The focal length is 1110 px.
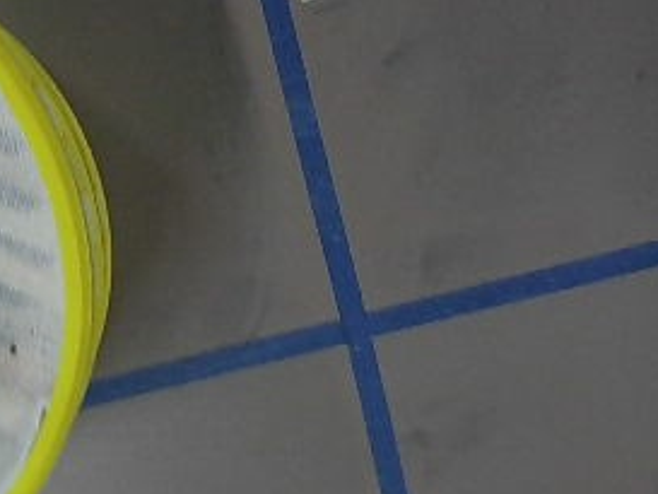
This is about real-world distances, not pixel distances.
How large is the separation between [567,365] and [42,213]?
216 millimetres

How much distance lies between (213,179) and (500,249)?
110mm

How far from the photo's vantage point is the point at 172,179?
1.352 feet

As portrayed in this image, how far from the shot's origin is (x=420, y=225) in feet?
1.393

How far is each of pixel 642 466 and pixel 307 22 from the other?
0.211 meters

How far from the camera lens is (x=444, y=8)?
419mm

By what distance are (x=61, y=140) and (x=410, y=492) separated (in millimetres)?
208

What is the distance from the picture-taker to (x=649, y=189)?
1.421 feet

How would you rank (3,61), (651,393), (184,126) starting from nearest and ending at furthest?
(3,61)
(184,126)
(651,393)

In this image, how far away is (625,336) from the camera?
0.437 metres

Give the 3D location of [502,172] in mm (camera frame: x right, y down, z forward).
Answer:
(64, -28, 426)

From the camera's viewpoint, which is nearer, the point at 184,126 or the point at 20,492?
the point at 20,492

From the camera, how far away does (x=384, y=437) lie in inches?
16.92

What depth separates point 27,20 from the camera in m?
0.401

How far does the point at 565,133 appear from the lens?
0.428 meters

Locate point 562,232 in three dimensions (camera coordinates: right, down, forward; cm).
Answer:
(8.6, -0.5, 43.1)

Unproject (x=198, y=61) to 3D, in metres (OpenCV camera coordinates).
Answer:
(-0.048, -0.069, 0.410)

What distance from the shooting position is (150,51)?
1.336 feet

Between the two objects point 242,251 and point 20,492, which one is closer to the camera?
point 20,492

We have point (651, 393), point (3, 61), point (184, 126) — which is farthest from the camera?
point (651, 393)

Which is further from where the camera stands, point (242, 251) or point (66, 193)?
point (242, 251)

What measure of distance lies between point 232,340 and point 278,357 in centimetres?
1.8
